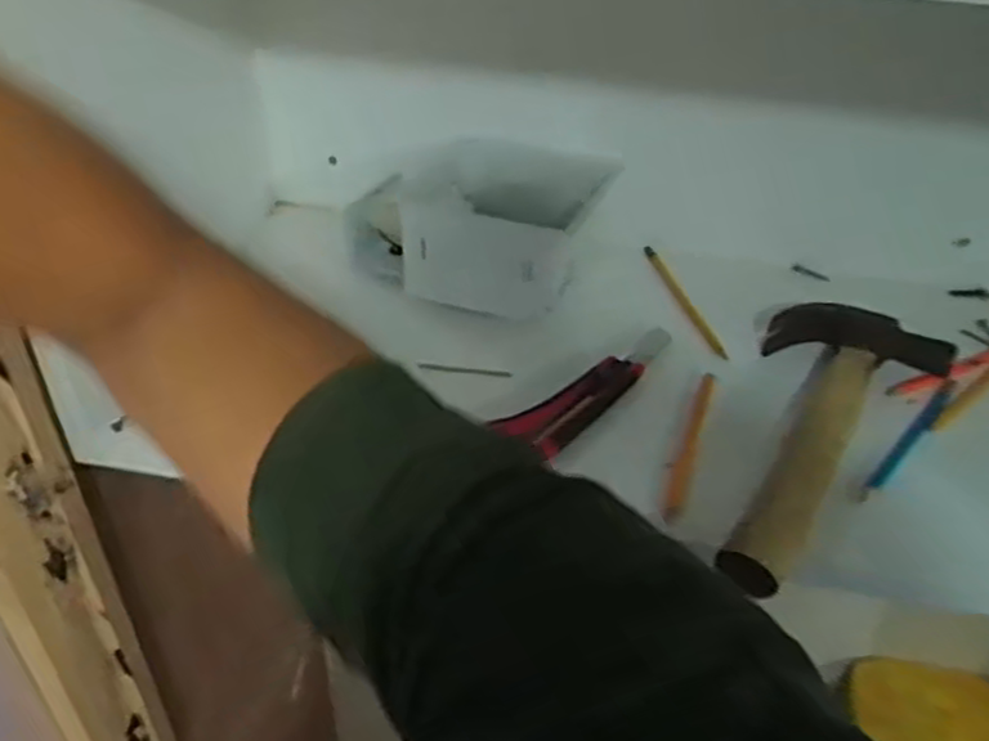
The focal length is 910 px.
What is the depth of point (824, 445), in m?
0.57
